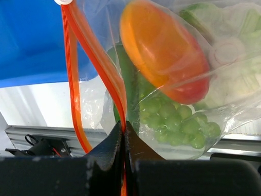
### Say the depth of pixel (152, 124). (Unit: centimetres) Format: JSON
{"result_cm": 22.6}

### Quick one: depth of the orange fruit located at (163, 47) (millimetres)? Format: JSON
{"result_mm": 192}

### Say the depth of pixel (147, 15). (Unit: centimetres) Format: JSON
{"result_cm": 18.7}

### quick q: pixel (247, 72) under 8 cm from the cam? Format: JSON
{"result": false}

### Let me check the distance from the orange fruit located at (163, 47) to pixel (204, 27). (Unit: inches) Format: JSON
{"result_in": 2.0}

